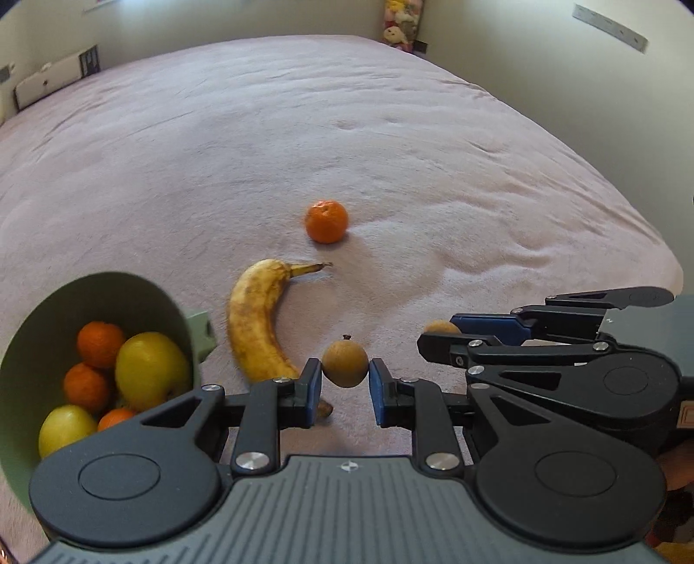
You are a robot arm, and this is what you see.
The camera sees the spotted banana at pixel 254,321 at a depth of 244 mm.
The depth of the mandarin at pixel 326,221 is 328 mm.
For the pinkish plush blanket at pixel 303,143 versus the green bowl at pixel 129,284, closer to the camera is the green bowl.
The distance from the camera to the pink bed at pixel 433,152 is 502 mm.
The front-to-back separation from point 289,368 back to point 460,23 is 1283 mm.
The direct distance between the green bowl at pixel 129,284 and the pinkish plush blanket at pixel 303,143 works out to 361 mm.
From the lens, point 412,180 is about 434 mm away.
Of the pair point 254,424 and point 561,243, the one farther out is point 561,243.
